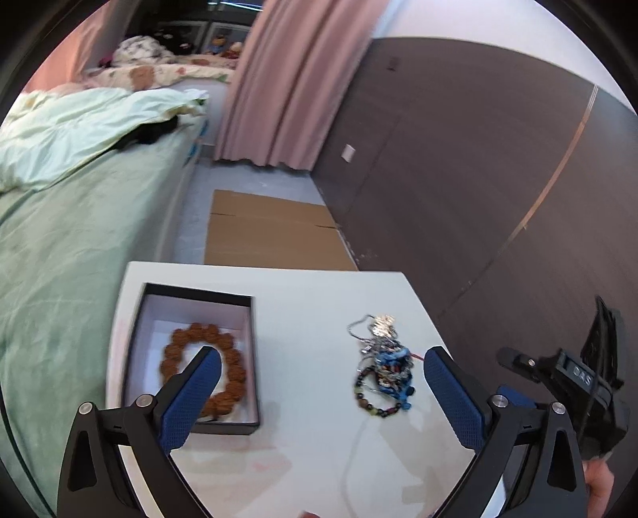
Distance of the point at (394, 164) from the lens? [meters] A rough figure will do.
Maybe 0.94 meters.
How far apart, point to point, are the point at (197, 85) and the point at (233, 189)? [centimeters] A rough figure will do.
It's about 76 centimeters.
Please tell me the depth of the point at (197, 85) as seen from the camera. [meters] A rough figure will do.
About 1.00 meters from the camera.
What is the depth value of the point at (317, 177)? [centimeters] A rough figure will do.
Close to 161 centimeters.
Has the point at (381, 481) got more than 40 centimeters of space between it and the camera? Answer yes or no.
no
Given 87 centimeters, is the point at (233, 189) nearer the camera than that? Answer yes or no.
no
